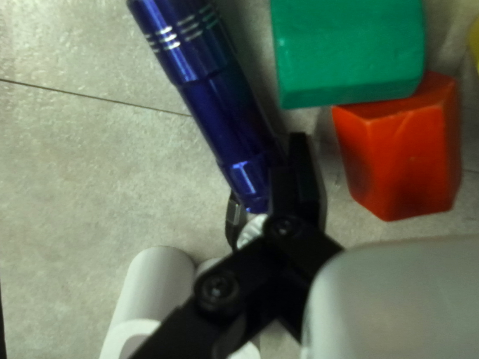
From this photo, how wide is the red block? 3.8 cm
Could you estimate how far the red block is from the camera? 13.7 cm
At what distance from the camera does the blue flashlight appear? 14.2 cm
